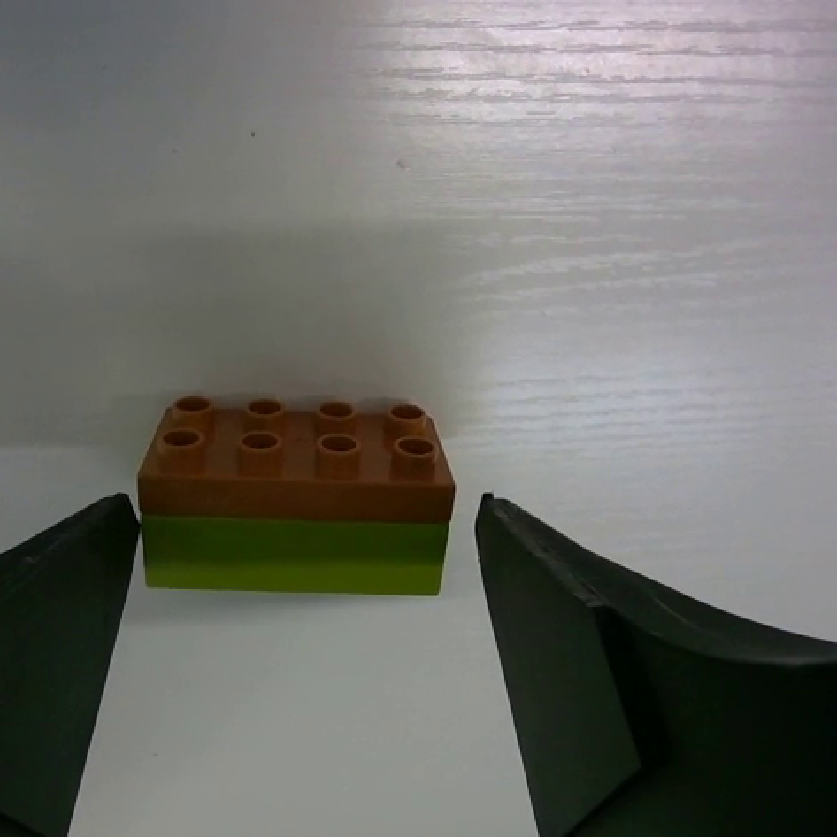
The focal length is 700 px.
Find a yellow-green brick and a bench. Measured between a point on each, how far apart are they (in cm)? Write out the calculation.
Yellow-green brick: at (294, 554), depth ≈ 14.6 cm
Bench: at (646, 213), depth ≈ 14.8 cm
Difference in the image plane ≈ 10.5 cm
Depth difference = 14.8 - 14.6 = 0.2 cm
Straight-line distance = √(difference in the image plane² + depth difference²) = √(10.5² + 0.2²) = 10.5 cm
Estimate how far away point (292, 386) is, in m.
0.163
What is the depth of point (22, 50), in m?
0.131
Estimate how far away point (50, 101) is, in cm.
13.4
